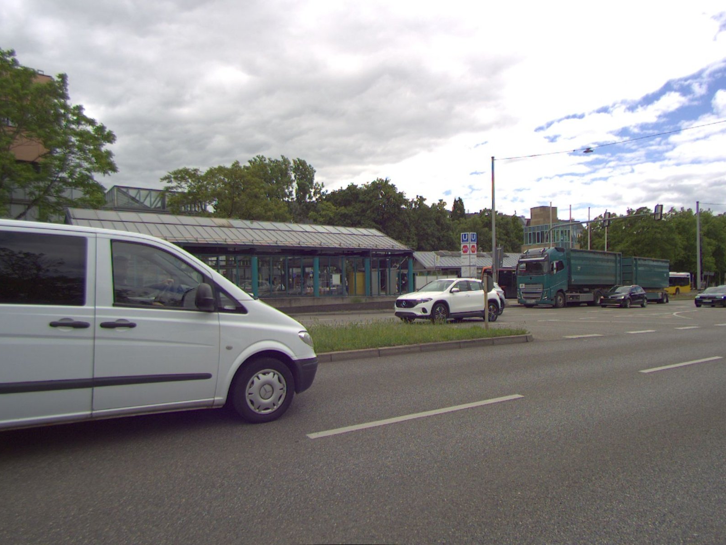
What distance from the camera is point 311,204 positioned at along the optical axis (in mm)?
70867

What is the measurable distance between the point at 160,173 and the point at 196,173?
2373 millimetres

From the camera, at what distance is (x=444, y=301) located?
615 inches

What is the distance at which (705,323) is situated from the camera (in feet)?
49.2

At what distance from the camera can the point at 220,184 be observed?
103 feet

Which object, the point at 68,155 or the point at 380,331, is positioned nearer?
the point at 380,331

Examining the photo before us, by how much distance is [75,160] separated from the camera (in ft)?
75.6

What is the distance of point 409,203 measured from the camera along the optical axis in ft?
230

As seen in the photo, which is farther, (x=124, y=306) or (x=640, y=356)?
(x=640, y=356)

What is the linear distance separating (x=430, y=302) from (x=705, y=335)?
25.0 ft

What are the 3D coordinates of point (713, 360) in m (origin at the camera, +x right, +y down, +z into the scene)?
(6.30, 1.53, 8.16)

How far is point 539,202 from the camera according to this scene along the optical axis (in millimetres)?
62849

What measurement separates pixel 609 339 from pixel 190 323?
9880 mm

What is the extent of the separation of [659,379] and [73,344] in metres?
7.48

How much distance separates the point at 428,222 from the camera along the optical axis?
68.6 metres

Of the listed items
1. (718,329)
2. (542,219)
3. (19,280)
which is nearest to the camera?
(19,280)

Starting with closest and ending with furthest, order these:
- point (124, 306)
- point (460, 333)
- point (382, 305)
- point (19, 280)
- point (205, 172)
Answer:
point (124, 306)
point (19, 280)
point (460, 333)
point (382, 305)
point (205, 172)

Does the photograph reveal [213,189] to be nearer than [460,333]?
No

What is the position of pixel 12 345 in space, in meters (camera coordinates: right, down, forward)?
(-2.67, 0.53, 3.35)

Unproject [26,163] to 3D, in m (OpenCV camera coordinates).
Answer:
(-19.19, -5.99, 25.17)

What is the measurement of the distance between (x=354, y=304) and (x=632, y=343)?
49.8 feet

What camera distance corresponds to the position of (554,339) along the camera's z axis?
408 inches

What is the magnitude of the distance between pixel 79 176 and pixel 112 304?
26.4 metres
